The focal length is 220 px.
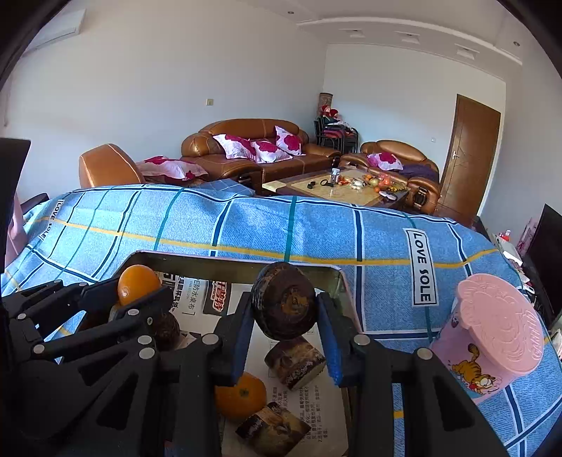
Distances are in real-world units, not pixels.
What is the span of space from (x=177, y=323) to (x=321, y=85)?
4.606 metres

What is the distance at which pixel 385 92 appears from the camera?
287.4 cm

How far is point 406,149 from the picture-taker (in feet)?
9.281

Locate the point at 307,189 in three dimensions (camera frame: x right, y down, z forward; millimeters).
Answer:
(158, -350, 1406)

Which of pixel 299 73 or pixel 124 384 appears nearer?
pixel 124 384

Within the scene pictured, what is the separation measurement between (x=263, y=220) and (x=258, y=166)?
6.157 ft

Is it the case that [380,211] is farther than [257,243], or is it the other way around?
[380,211]

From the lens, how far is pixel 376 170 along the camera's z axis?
2.642 metres

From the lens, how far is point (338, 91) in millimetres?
3356

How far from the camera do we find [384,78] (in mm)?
2747

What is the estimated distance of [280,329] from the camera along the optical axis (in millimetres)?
105

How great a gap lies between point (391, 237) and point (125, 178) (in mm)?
1114

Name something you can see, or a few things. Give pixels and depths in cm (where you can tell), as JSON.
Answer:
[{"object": "pink lidded cup", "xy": [492, 337]}, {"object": "dark brown round fruit", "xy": [284, 305], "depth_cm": 10.7}, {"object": "coffee table", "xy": [337, 186], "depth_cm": 153.3}]

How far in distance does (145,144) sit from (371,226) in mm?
2415

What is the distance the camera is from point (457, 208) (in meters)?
2.944

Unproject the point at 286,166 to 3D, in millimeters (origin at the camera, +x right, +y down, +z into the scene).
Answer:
(36, -810, 2227)

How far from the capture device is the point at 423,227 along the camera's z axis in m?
0.238

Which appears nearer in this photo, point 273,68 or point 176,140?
point 176,140
